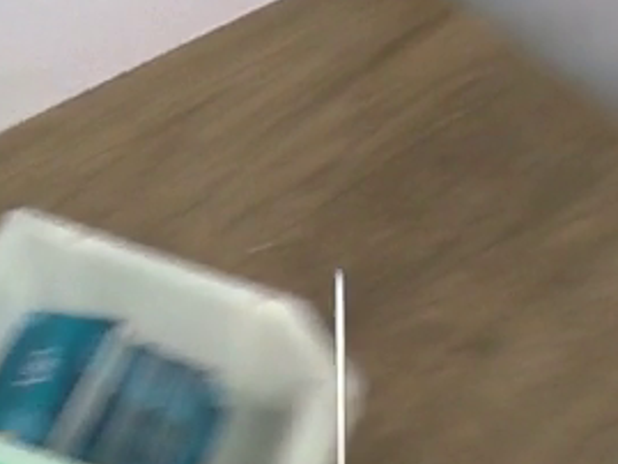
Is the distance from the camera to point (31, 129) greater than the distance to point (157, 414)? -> Yes
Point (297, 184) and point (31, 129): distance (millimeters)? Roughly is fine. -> Best guess: 170 mm.
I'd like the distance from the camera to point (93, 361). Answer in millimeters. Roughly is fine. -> It's 438 mm away.
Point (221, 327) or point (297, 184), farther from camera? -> It's point (297, 184).
